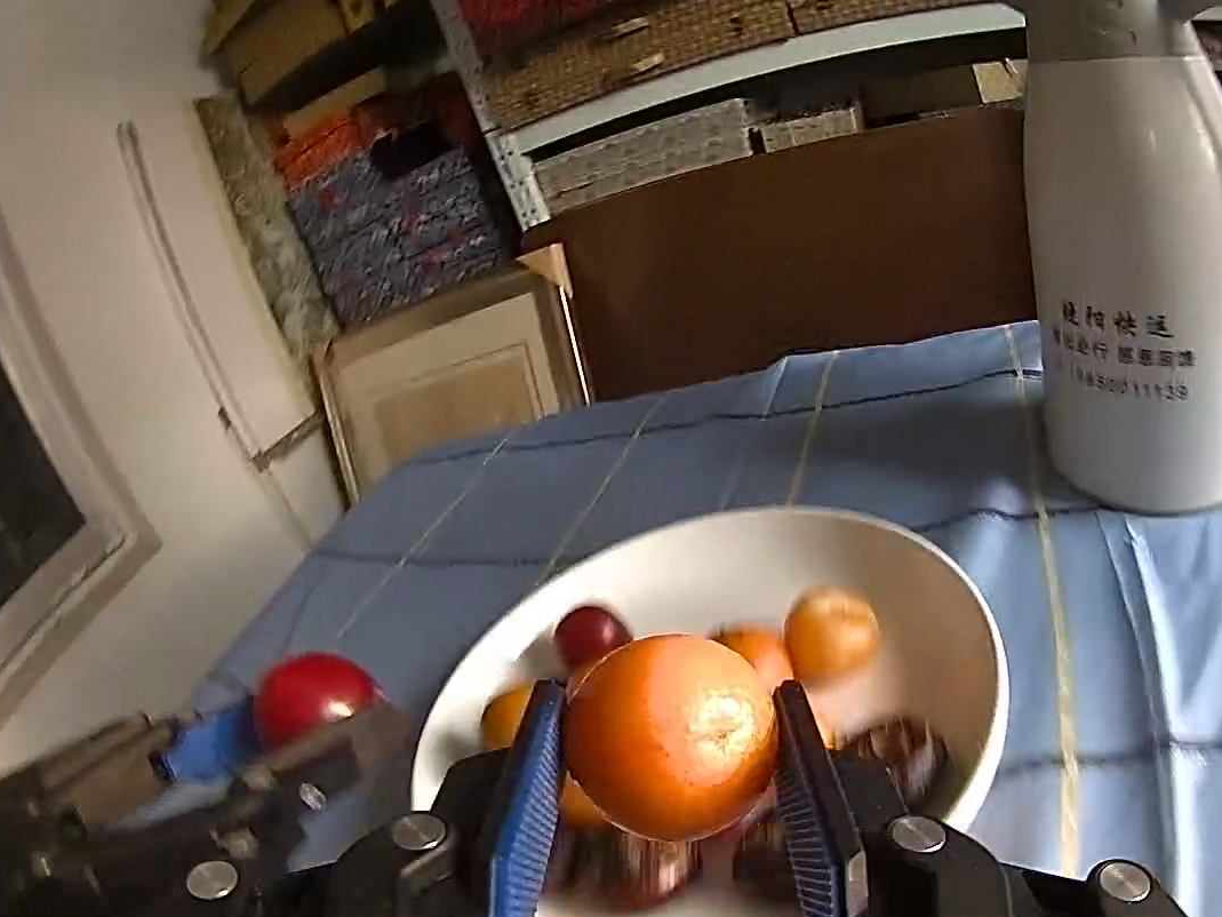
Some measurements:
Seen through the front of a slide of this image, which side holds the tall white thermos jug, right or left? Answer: right
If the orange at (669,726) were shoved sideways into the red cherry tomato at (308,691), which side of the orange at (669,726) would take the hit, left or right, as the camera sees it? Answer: left
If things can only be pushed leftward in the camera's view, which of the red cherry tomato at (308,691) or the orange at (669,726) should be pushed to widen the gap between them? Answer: the red cherry tomato
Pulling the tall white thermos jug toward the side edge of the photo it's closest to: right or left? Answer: right
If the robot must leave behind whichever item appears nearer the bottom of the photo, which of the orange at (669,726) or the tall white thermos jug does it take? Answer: the tall white thermos jug
